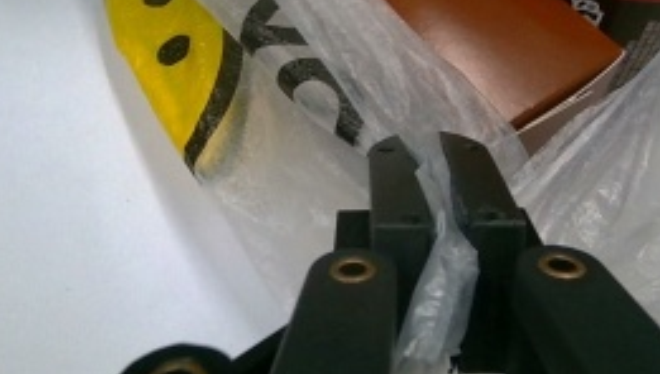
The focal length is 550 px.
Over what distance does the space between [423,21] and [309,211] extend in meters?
0.057

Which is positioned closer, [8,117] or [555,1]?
[555,1]

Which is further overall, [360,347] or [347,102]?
[347,102]

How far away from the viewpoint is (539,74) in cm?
12.4

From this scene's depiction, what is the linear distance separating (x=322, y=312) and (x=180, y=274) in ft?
0.387

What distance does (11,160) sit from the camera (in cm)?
19.6

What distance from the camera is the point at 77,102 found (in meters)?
0.205

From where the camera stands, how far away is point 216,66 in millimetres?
161

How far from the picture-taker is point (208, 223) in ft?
0.585

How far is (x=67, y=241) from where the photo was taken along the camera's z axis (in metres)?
0.180

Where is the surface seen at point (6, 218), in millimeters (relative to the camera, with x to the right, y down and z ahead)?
(-103, 10, 186)

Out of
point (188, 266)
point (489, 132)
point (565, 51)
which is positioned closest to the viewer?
point (489, 132)

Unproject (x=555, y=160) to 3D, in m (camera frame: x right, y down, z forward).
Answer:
(0.052, -0.006, 0.123)

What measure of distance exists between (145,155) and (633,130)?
0.501ft

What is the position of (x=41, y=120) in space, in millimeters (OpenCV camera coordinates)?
(-102, -24, 203)

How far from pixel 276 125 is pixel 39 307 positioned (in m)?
0.092

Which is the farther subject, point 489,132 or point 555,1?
point 555,1

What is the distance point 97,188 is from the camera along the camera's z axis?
0.188 meters

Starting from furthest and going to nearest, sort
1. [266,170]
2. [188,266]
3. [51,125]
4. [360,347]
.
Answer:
1. [51,125]
2. [188,266]
3. [266,170]
4. [360,347]

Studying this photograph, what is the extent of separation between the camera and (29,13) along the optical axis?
229 mm

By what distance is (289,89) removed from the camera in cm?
11.3

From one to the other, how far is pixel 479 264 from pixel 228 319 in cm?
10.5
